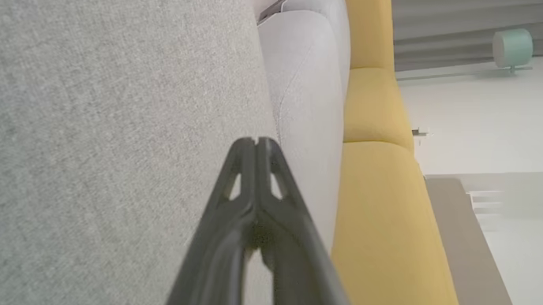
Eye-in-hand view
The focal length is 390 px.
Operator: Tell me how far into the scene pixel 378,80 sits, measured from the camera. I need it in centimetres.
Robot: Close to 246.0 cm.
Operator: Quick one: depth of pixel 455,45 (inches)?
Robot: The depth is 136.5 in.
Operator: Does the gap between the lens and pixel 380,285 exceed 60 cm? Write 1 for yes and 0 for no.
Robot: 1
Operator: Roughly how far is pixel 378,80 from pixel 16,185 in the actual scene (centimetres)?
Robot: Looks like 250.5 cm.
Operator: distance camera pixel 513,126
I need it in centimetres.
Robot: I'd say 235.6 cm.
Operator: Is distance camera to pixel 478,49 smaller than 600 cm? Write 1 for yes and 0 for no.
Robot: 1
